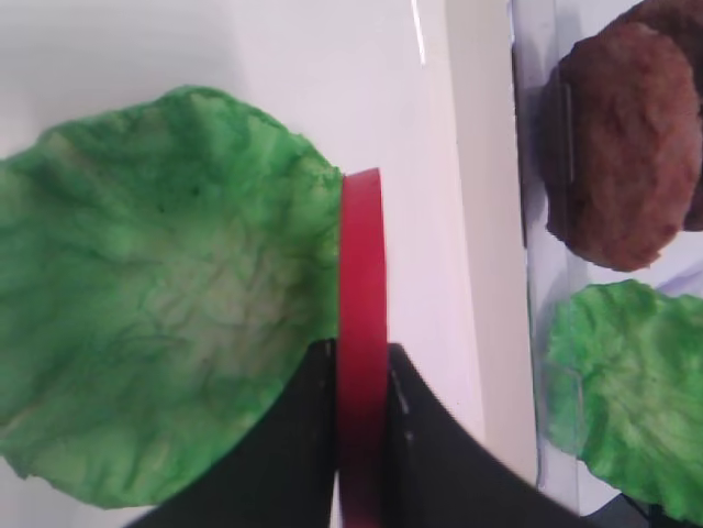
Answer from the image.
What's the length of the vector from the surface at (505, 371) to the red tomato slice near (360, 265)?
15.9 cm
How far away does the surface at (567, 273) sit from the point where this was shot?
24.8 cm
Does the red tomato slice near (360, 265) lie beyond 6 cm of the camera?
Yes
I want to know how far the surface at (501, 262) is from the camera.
22.1 cm
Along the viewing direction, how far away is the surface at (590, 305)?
25.5 cm
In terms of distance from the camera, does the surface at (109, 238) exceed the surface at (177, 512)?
Yes
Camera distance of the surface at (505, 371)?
23.7 cm
